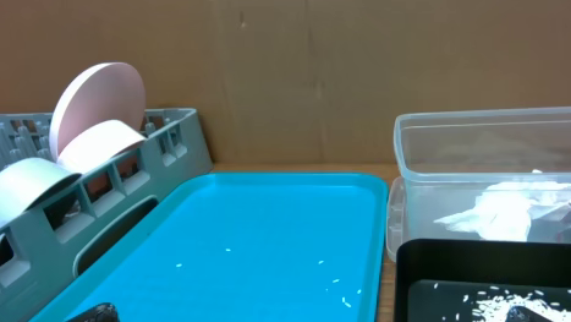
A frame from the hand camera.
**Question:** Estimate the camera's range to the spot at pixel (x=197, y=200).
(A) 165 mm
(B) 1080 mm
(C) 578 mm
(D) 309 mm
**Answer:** (C)

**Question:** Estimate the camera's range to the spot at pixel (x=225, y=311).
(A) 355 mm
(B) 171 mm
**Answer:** (A)

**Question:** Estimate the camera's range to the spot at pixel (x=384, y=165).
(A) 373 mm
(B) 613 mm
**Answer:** (B)

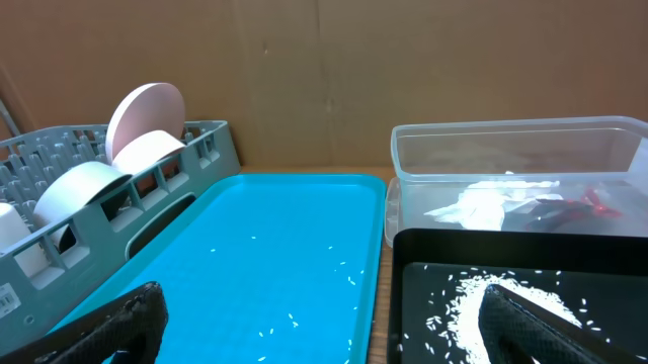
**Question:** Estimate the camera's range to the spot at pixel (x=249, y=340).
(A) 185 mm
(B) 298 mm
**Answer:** (B)

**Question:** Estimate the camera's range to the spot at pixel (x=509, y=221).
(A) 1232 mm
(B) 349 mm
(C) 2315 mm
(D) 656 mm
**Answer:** (B)

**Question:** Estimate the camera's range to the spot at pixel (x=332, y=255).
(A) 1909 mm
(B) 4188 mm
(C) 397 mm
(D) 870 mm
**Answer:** (C)

